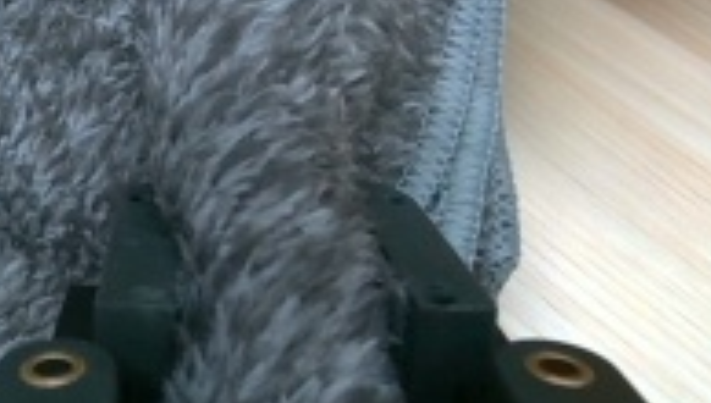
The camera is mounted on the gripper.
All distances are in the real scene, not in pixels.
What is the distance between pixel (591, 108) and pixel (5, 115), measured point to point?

11 cm

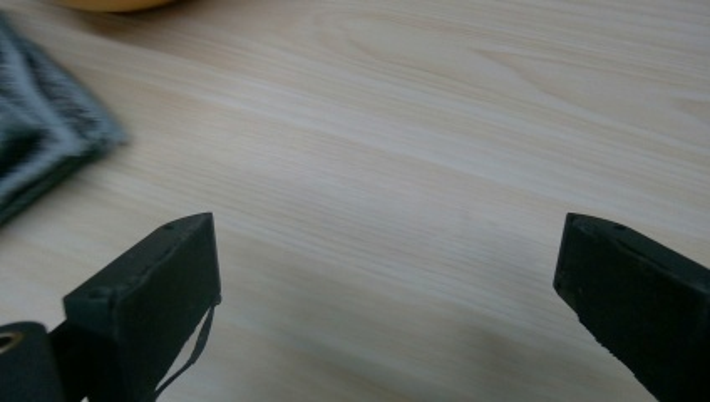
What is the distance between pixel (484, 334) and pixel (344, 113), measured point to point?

10 cm

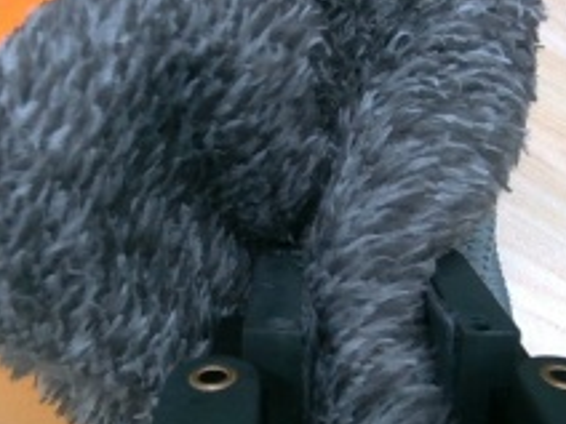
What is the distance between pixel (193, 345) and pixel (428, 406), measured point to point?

4 cm

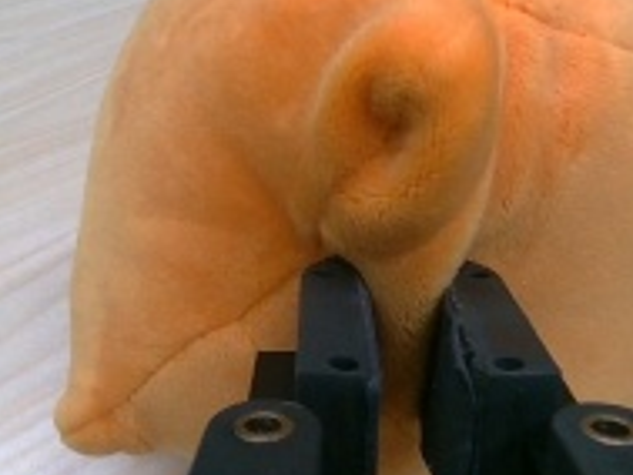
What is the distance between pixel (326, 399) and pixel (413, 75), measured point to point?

4 cm

